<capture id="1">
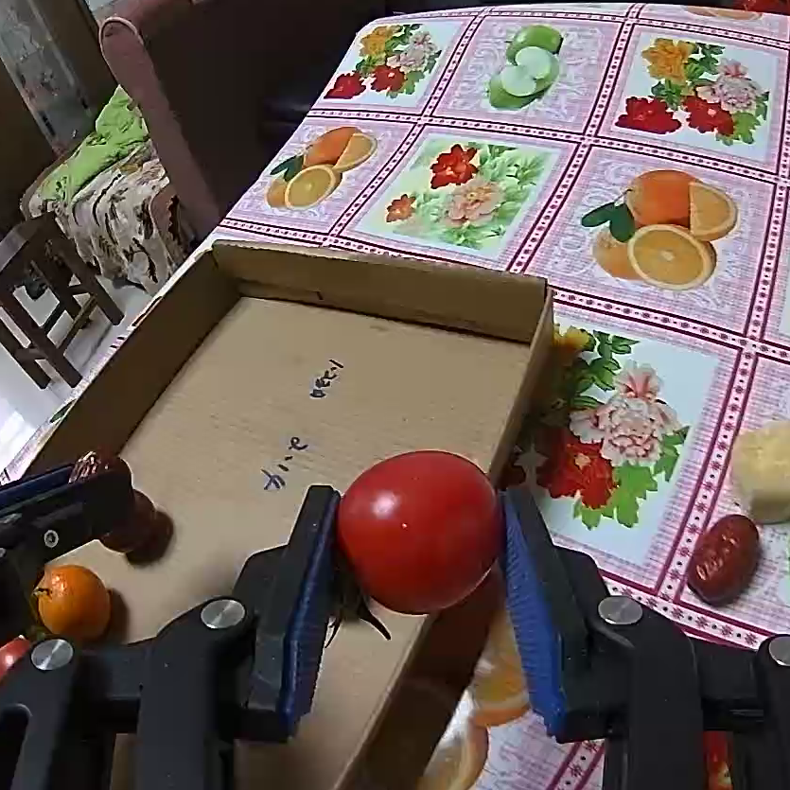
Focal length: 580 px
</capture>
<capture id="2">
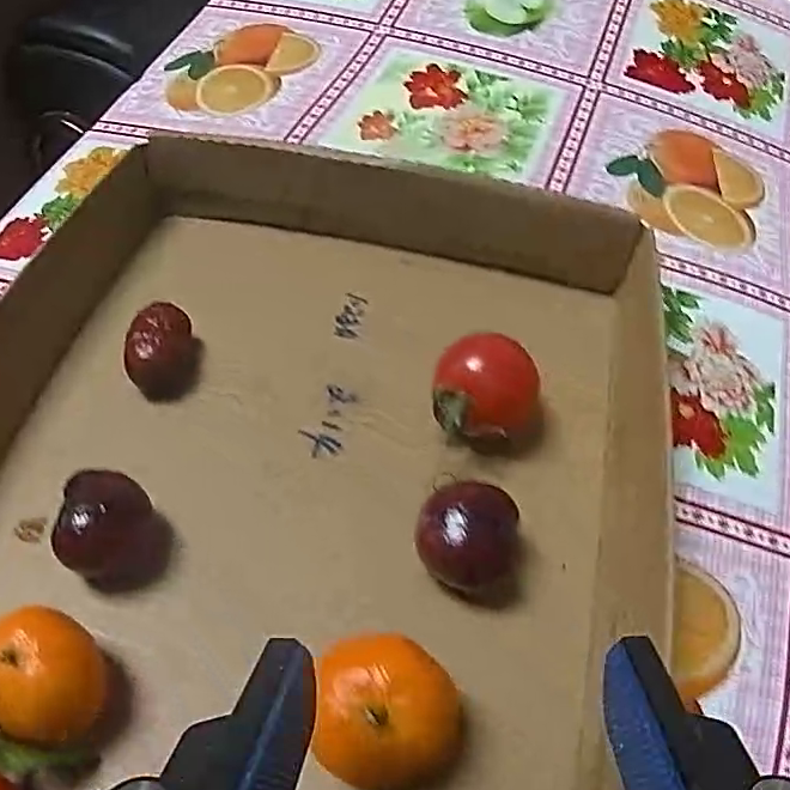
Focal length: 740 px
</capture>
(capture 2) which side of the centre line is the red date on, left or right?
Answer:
left
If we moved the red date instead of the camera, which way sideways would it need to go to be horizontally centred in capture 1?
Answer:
left
